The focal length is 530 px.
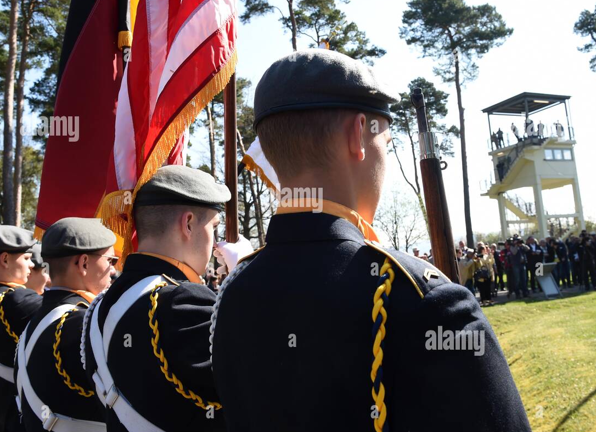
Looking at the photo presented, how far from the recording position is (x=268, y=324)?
4.23 ft

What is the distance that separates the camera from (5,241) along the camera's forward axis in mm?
4245

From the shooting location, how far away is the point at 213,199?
2.59m

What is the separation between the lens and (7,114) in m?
16.3

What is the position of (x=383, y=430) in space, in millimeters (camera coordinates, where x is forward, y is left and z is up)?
(1094, -180, -448)

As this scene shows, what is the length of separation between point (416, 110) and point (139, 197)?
1.44 metres

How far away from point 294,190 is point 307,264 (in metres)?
0.22

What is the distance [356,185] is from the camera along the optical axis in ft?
4.60

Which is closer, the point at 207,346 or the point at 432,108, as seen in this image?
the point at 207,346

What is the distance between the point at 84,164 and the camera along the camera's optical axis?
454 cm

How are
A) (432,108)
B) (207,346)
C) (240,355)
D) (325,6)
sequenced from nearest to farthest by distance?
(240,355), (207,346), (325,6), (432,108)

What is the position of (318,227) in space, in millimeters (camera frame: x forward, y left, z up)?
(1358, -52, -30)

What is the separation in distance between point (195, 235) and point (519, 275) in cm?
1695

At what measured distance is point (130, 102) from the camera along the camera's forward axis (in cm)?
382

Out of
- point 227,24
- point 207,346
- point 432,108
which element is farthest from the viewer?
point 432,108

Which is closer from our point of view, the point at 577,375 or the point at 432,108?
the point at 577,375

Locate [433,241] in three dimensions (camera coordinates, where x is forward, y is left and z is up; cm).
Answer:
(231, -60, -11)

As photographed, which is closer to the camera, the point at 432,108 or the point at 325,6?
the point at 325,6

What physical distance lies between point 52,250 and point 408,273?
2.67 m

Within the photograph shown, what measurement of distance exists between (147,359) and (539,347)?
791 cm

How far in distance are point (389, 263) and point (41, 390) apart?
2.52 m

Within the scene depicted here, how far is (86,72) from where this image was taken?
466 centimetres

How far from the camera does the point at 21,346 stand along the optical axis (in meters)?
3.18
